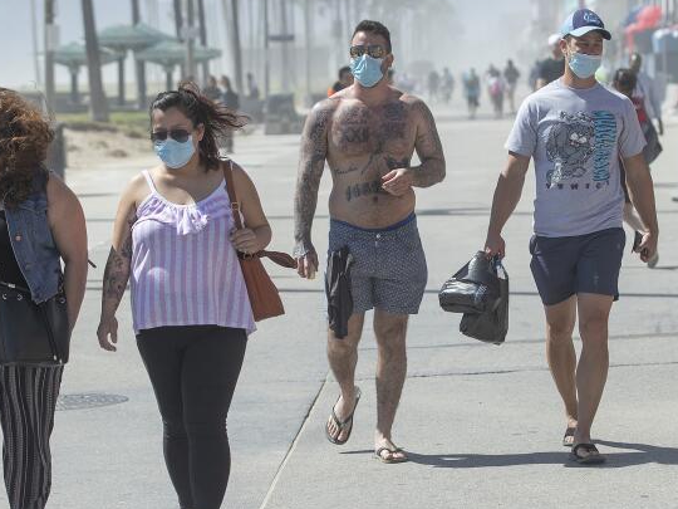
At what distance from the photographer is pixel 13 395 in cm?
635

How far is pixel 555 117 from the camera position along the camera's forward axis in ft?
24.8

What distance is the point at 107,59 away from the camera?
62.6 metres

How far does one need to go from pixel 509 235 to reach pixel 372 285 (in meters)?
10.1

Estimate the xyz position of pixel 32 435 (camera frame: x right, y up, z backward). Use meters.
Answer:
(-1.07, -0.63, -6.40)

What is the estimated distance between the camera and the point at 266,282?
6.38m

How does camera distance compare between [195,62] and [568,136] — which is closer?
[568,136]

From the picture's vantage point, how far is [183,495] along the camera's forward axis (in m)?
6.35

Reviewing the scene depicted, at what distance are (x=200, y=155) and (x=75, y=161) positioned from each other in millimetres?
30673

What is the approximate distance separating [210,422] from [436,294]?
7.55 meters

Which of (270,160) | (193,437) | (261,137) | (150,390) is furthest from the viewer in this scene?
(261,137)

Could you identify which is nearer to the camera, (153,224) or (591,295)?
(153,224)

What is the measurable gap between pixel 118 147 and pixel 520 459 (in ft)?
113

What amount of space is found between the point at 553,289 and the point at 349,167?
3.29 feet

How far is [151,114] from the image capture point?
6.45 metres

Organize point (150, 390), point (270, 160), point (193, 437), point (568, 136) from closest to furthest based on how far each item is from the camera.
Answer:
1. point (193, 437)
2. point (568, 136)
3. point (150, 390)
4. point (270, 160)

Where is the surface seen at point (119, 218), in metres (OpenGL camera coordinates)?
(-0.76, 0.13, -6.39)

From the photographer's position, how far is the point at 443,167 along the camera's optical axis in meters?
7.79

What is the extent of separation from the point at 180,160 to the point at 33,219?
1.75 feet

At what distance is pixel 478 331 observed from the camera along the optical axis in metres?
7.78

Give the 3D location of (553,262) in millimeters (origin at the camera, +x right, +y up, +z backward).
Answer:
(897, -32, -7692)

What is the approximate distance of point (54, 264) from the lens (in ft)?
20.7

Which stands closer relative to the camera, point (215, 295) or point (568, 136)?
point (215, 295)
